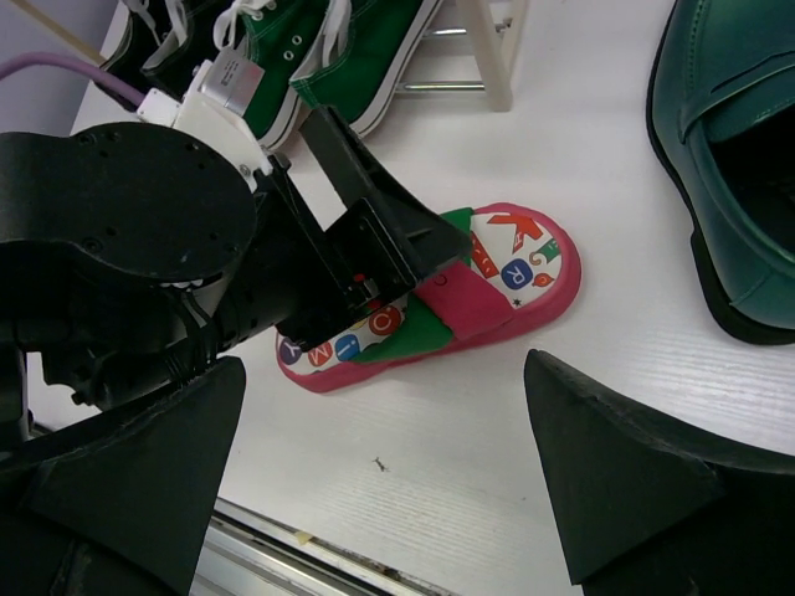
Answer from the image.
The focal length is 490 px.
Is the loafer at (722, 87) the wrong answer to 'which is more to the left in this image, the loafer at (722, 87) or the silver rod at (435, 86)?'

Yes.

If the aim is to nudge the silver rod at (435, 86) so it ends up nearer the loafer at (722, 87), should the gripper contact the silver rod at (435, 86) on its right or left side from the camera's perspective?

Left.

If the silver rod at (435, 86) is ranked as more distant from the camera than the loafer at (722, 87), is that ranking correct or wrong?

Correct.

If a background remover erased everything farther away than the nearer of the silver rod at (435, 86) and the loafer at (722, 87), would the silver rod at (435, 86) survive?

No.

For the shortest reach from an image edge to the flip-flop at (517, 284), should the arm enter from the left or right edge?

Right.

